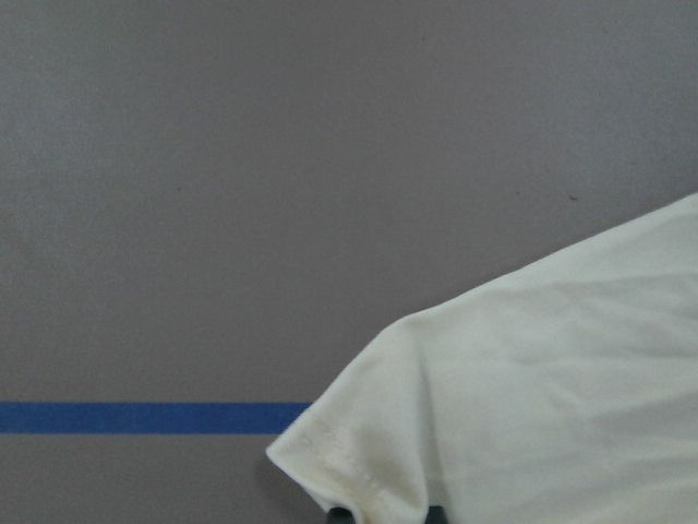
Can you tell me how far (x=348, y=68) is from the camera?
0.705 ft

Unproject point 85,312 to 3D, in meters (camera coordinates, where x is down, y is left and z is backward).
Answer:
(0.017, 0.092, -0.177)

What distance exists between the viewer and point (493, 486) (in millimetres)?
155

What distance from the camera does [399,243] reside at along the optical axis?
18.7 cm

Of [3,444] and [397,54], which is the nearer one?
[3,444]

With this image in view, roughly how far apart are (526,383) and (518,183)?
0.077m

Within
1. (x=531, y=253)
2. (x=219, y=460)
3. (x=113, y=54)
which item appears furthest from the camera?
(x=113, y=54)

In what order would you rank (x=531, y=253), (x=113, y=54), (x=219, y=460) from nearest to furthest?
(x=219, y=460) < (x=531, y=253) < (x=113, y=54)

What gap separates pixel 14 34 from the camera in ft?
0.723

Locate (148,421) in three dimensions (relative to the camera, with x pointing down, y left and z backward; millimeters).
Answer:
(51, 65, -164)

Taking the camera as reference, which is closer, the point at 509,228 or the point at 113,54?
the point at 509,228

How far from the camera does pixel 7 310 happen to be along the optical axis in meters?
0.177

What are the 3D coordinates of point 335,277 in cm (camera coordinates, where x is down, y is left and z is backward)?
(0.5, 0.5, -18.2)

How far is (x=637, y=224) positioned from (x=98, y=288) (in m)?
0.198

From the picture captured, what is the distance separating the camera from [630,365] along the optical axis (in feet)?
0.549

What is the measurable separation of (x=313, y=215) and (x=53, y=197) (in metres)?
0.099

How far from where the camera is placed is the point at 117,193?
0.193 m

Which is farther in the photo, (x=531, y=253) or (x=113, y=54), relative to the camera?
(x=113, y=54)

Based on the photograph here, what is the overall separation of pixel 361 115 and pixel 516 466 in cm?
14.1

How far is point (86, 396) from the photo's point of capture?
0.167 metres

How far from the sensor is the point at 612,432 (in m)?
0.159

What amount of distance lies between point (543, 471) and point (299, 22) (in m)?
0.200

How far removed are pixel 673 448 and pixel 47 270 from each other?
0.218 m
